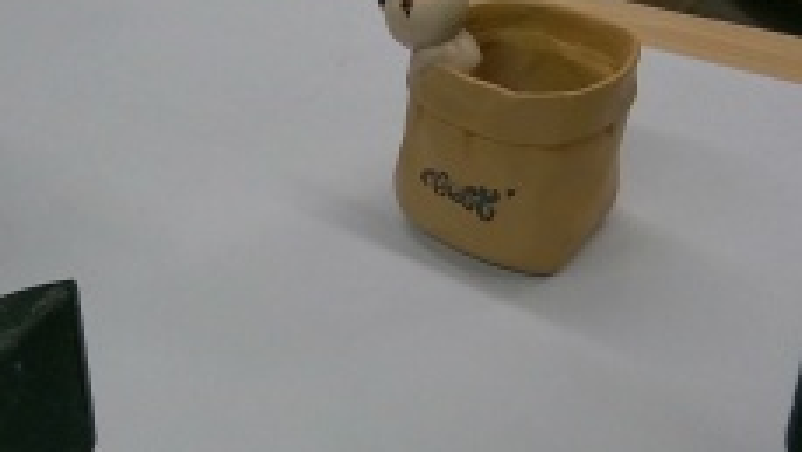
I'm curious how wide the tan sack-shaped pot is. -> 74 mm
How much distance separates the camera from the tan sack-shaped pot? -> 250 mm
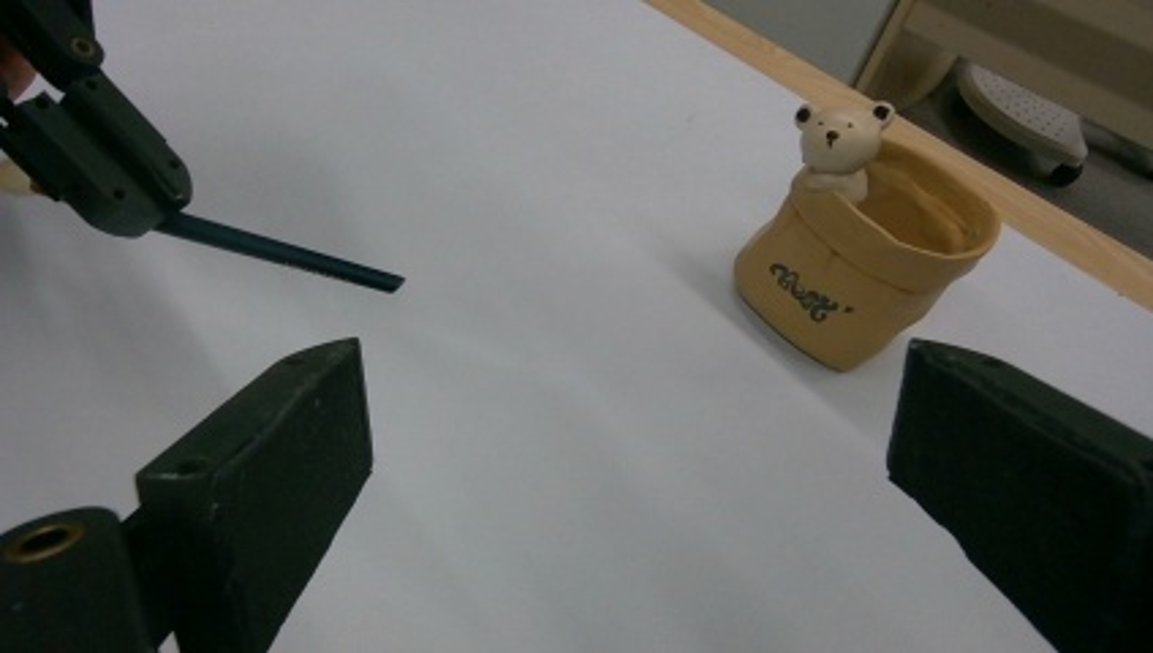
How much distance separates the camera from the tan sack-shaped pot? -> 231 mm
